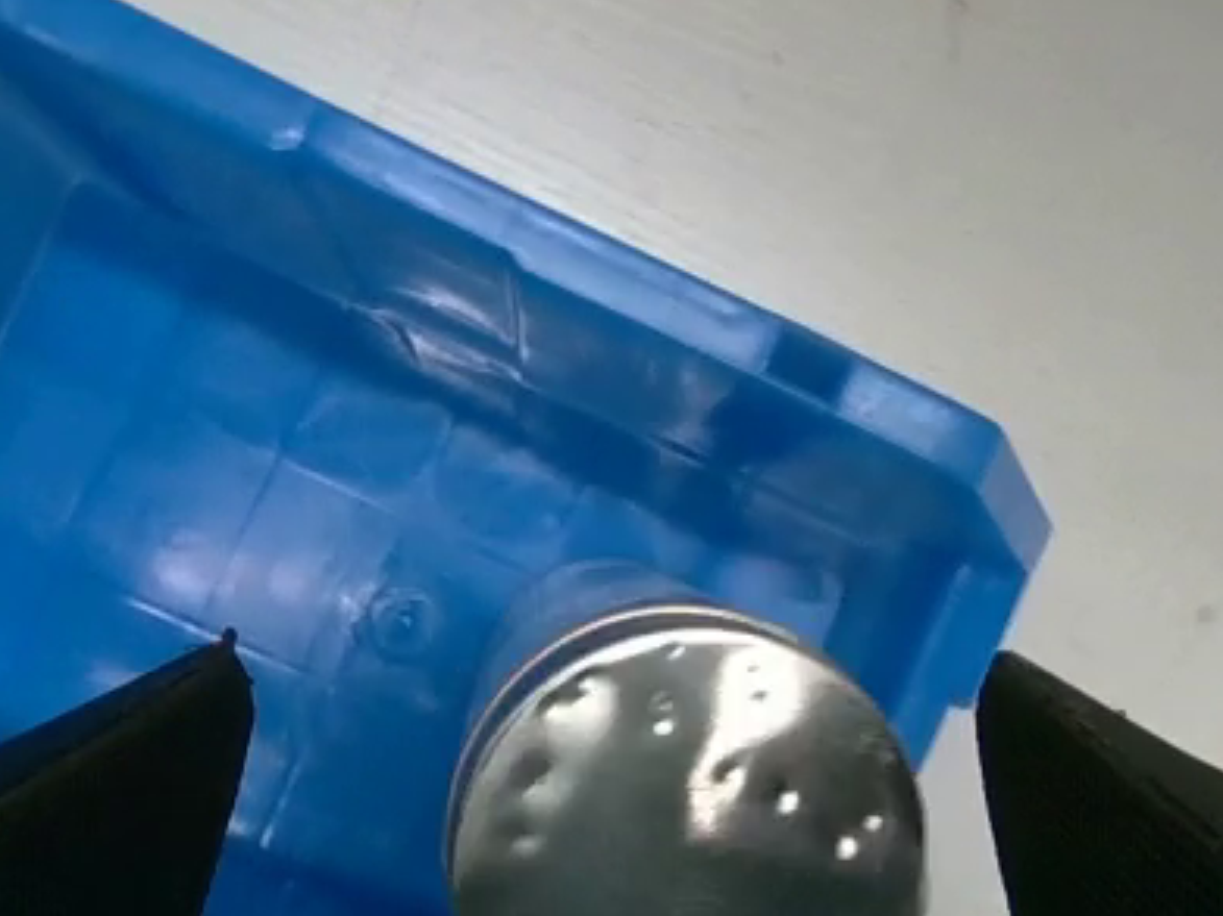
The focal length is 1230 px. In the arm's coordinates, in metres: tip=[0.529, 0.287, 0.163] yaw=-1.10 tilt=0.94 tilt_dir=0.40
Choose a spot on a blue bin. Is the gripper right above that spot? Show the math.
Blue bin: pixel (86, 351)
Spot straight below the gripper: (609, 677)
Gap right in the picture ≈ -0.114 m
Gap up in the picture ≈ 0.066 m
Picture right, in the arm's axes = (cos(yaw), sin(yaw)) = (cos(-1.10), sin(-1.10)) = (0.454, -0.891)
Picture up, in the arm's axes = (-sin(yaw), cos(yaw)) = (0.891, 0.454)
Move = gap right * picture right + gap up * picture up = -0.114 * (0.454, -0.891) + 0.066 * (0.891, 0.454) = (0.007, 0.132) m
New position = tip + move = (0.529, 0.287) + (0.007, 0.132) = (0.536, 0.419) m
Length of the move = sqrt(0.007^2 + 0.132^2) = 0.132 m
Lined up (within 0.02 m)? 0.132 >= 0.02, so no
